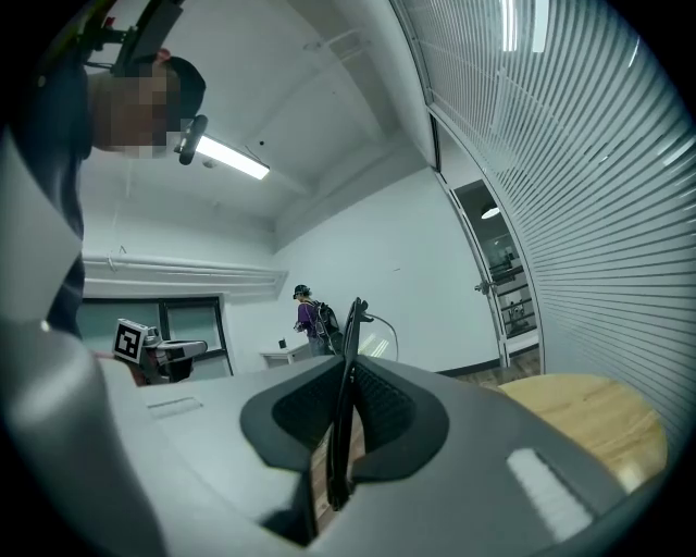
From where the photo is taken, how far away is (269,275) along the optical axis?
270.4cm

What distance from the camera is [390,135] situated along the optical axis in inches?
80.55

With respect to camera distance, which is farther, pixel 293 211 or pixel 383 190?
pixel 293 211

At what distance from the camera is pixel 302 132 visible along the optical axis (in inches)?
68.26

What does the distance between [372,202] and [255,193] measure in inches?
79.30

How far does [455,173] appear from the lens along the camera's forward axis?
1698 mm

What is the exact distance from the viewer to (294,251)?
2807mm

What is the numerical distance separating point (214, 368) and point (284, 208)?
122.35 inches

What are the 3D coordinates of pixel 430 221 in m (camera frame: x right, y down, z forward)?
(0.919, -0.626, 1.755)

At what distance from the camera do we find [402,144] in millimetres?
1969

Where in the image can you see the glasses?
(350, 338)

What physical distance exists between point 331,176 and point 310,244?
1.211m

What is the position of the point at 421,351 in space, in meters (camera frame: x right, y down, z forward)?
(0.835, 0.913, 1.763)

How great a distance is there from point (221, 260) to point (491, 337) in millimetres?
3807

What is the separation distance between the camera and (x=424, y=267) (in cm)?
178.6

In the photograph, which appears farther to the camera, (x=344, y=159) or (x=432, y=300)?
(x=344, y=159)

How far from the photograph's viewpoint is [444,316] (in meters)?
1.664

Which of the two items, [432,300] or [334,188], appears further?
[334,188]
